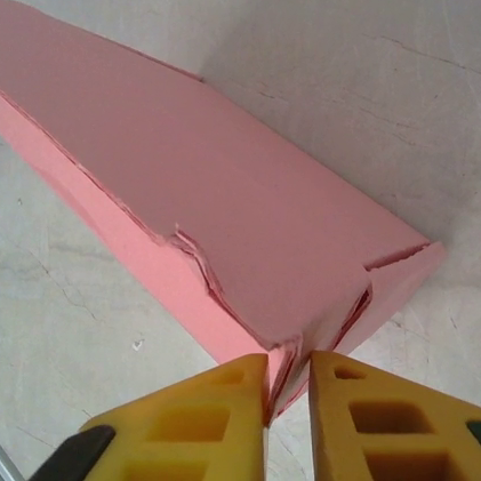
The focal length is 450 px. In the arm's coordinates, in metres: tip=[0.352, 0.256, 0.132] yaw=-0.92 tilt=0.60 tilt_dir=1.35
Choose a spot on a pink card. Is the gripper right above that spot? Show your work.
Pink card: pixel (267, 255)
Going straight down, the gripper lands at: (394, 282)
Error right in the image ≈ -0.002 m
Error up in the image ≈ 0.025 m
Image right, in the arm's axes = (cos(yaw), sin(yaw)) = (cos(-0.92), sin(-0.92)) = (0.606, -0.796)
Image up, in the arm's axes = (-sin(yaw), cos(yaw)) = (0.796, 0.606)
Move = error right × image right + error up × image up = -0.002 × (0.606, -0.796) + 0.025 × (0.796, 0.606) = (0.019, 0.017) m
Target = tip + move = (0.352, 0.256) + (0.019, 0.017) = (0.371, 0.273) m
Length of the move = √(0.019² + 0.017²) = 0.025 m
Lined up (within 0.02 m)? 0.025 ≥ 0.02, so no
